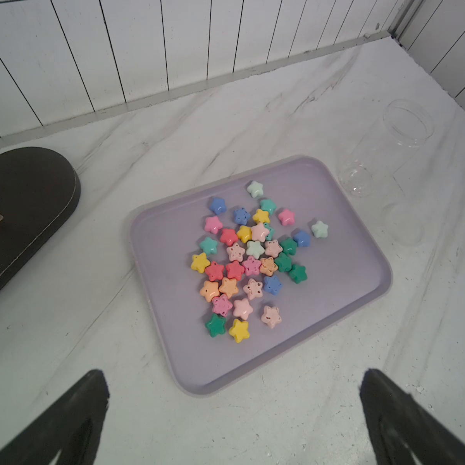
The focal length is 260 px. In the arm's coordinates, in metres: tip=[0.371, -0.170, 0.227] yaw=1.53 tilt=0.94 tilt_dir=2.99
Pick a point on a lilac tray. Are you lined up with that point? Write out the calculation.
Lilac tray: pixel (348, 270)
Where the gripper would land if lowered straight down: (200, 375)
Error right in the image ≈ 0.192 m
Error up in the image ≈ 0.118 m
Image right, in the arm's axes = (cos(yaw), sin(yaw)) = (cos(1.53), sin(1.53)) = (0.041, 0.999)
Image up, in the arm's axes = (-sin(yaw), cos(yaw)) = (-0.999, 0.041)
Move = error right × image right + error up × image up = 0.192 × (0.041, 0.999) + 0.118 × (-0.999, 0.041) = (-0.110, 0.197) m
New position = tip + move = (0.371, -0.170) + (-0.110, 0.197) = (0.261, 0.027) m
Distance to move = √((-0.110)² + 0.197²) = 0.226 m
Lined up (within 0.02 m)? 0.226 ≥ 0.02, so no
